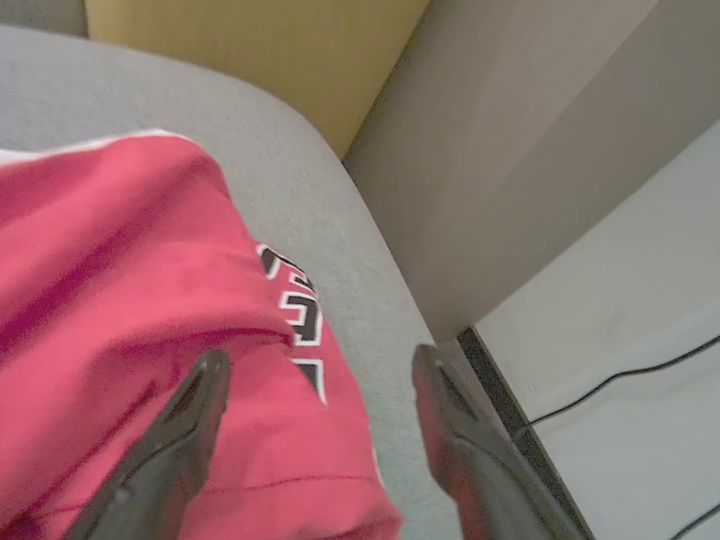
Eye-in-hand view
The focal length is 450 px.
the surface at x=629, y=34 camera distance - 366 mm
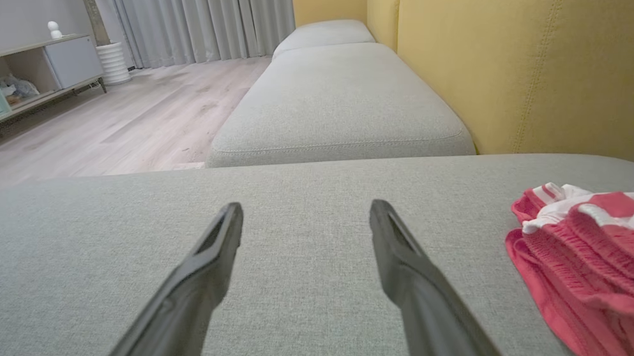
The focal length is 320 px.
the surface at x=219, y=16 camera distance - 3391 mm
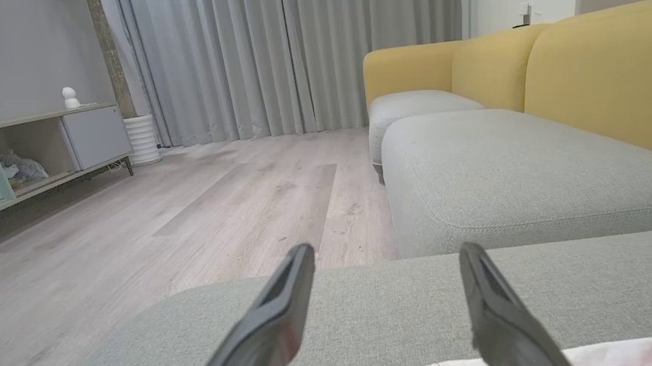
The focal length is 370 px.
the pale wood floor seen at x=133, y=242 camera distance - 1588 mm
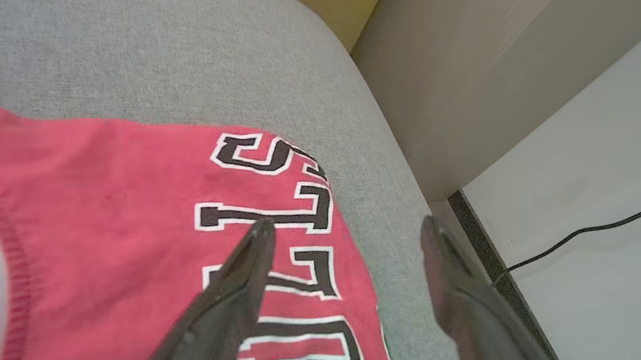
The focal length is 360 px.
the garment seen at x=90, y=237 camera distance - 149 mm
